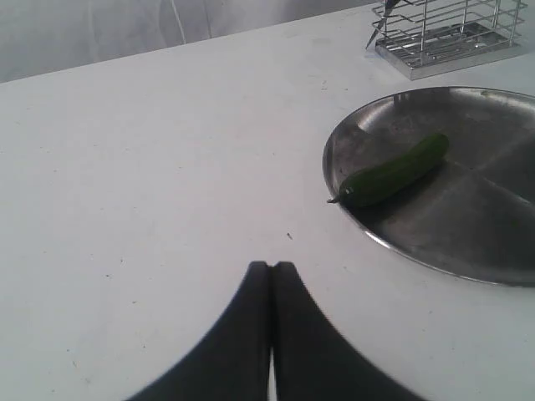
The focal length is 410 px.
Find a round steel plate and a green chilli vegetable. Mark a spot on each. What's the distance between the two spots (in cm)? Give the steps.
Round steel plate: pixel (469, 225), depth ≈ 30.8 cm
Green chilli vegetable: pixel (393, 172), depth ≈ 32.9 cm
Difference in the image plane ≈ 6.3 cm
Depth difference = 32.9 − 30.8 = 2.1 cm
Straight-line distance = √(difference in the image plane² + depth difference²) = √(6.3² + 2.1²) = 6.6 cm
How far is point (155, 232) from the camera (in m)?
0.330
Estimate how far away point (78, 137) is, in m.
0.468
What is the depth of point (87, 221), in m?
0.349
